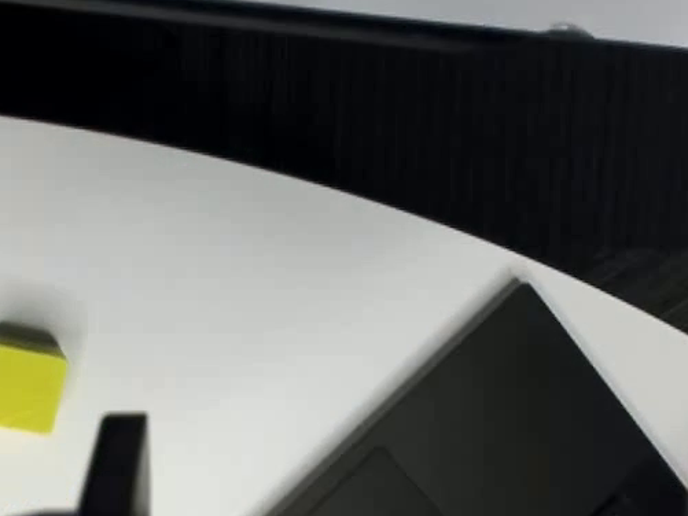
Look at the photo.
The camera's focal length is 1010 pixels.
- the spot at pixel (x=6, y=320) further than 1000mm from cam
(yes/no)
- No.
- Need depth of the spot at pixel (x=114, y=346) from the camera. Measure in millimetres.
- Approximately 404mm.
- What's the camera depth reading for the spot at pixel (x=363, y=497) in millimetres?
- Approximately 444mm.
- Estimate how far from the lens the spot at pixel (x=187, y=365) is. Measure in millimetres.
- Approximately 416mm.
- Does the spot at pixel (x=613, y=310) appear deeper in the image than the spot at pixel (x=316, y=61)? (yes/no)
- No.
